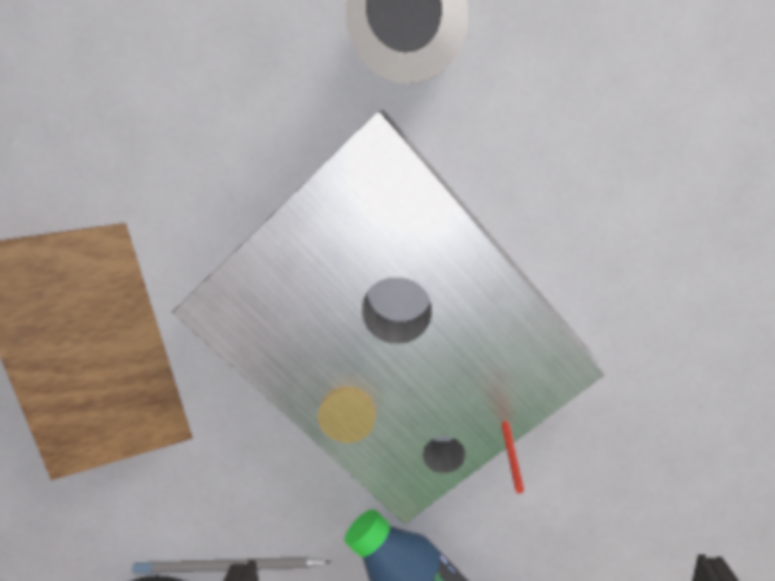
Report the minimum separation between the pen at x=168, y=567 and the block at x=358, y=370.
8 cm.
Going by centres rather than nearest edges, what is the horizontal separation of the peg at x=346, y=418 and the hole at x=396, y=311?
7 cm.
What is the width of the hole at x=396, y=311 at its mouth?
4 cm.
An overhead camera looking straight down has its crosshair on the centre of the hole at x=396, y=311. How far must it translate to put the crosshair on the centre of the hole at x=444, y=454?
10 cm.
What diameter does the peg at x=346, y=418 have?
3 cm.
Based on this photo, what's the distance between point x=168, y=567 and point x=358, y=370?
23 cm.
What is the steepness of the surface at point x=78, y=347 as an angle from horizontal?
23°.
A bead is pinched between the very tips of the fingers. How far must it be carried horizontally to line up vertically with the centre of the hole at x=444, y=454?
12 cm.
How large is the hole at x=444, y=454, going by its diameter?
3 cm.
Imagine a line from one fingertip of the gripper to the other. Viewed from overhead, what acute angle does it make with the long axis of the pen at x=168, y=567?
2°.
